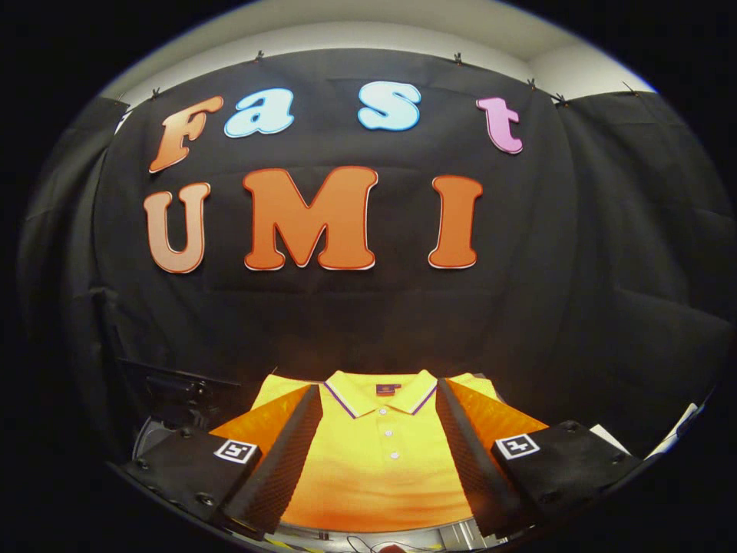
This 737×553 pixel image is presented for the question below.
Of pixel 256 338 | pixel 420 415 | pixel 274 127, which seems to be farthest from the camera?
pixel 256 338

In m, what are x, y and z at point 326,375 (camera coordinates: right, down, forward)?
(-0.151, 0.400, 0.799)

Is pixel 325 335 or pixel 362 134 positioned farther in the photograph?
pixel 325 335

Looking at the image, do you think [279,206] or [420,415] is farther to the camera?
[279,206]

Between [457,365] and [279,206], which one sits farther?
[457,365]

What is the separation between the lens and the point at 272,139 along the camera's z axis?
0.62m

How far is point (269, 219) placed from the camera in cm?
66.7

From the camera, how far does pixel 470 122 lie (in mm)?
645

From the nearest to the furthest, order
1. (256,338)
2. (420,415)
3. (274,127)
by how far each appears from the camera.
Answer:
1. (420,415)
2. (274,127)
3. (256,338)

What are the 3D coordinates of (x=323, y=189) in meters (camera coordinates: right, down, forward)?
(-0.130, -0.286, 0.661)

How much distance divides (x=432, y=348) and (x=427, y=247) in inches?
15.57

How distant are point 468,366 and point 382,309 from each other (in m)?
0.45

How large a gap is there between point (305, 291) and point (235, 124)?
0.72m

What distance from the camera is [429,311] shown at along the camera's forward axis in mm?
774

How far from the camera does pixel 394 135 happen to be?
0.64 m

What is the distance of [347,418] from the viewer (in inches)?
11.56

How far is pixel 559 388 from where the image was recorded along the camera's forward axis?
79.9 centimetres

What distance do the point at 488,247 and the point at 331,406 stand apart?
2.312 feet

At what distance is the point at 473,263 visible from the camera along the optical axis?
75.0 cm

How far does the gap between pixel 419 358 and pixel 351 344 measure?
24.5 centimetres

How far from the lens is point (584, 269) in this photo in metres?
0.74

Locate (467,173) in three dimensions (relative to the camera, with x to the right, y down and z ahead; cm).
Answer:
(31.6, -38.1, 68.6)

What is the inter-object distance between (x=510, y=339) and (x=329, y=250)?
77.0 cm
